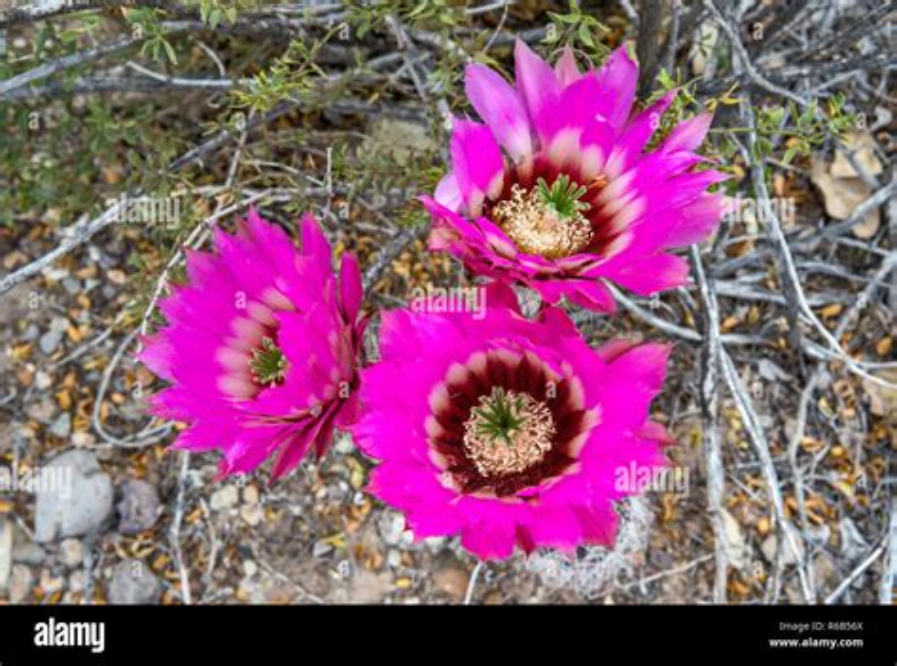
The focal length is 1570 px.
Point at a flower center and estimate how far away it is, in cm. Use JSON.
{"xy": [545, 218], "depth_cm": 37.3}
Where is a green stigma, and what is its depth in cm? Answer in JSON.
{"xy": [500, 415], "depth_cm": 37.8}
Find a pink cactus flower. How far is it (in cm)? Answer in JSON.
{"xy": [508, 426], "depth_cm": 37.8}
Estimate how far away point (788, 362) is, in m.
0.51
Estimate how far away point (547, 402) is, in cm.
37.9
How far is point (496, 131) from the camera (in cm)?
36.7
